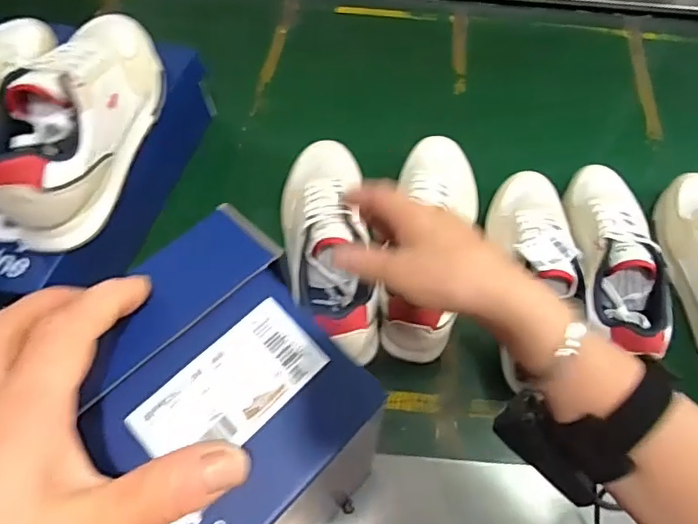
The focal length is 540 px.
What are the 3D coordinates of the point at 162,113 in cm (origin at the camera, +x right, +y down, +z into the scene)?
(-21.5, -17.7, 64.7)

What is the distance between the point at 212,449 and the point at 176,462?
13 millimetres

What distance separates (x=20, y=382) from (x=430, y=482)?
1.932 feet

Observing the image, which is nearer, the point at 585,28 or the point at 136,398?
the point at 136,398

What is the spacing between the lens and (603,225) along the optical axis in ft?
1.84

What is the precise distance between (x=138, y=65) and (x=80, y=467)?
1.730 ft

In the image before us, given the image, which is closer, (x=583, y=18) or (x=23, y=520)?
(x=23, y=520)

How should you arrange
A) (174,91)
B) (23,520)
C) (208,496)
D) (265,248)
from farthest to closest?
1. (174,91)
2. (265,248)
3. (208,496)
4. (23,520)

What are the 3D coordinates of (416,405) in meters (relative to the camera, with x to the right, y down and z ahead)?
(0.076, 0.150, 0.595)

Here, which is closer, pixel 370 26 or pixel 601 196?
pixel 601 196

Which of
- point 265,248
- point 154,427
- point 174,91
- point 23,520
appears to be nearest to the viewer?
point 23,520

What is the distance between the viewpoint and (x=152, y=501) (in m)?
0.20

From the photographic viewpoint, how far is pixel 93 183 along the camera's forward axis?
546 mm

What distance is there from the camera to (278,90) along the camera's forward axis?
818 millimetres

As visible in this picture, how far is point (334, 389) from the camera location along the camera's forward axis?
23.6 cm

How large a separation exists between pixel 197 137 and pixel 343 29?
296mm

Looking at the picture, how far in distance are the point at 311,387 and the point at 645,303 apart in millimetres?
467

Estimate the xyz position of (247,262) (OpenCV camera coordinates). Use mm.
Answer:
(-45, -1, 261)

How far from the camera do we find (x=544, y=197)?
629mm

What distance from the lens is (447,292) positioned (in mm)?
306

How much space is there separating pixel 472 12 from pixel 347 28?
0.24 m

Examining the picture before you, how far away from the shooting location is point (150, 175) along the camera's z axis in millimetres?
654

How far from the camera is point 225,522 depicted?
220mm
